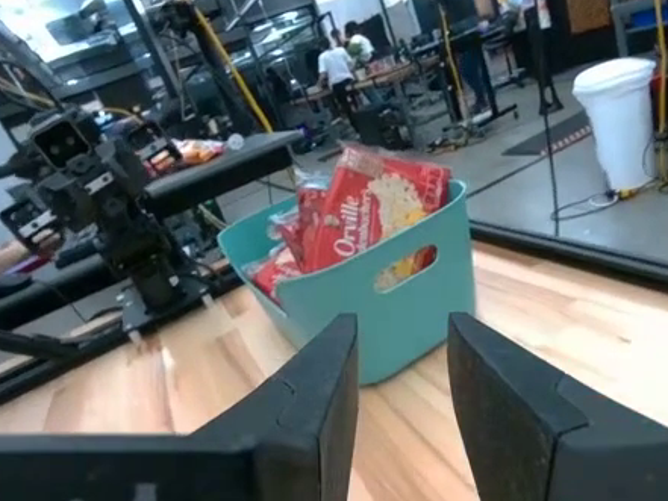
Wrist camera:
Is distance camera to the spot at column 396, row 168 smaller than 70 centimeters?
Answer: yep
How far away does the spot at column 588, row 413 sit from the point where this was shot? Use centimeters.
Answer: 6.0 centimeters
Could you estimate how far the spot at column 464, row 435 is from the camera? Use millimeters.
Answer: 92 millimeters
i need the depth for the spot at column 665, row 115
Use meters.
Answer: 2.031 meters
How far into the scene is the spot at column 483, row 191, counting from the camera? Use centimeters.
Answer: 323.7 centimeters
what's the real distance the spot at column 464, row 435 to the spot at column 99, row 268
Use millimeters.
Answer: 999 millimeters
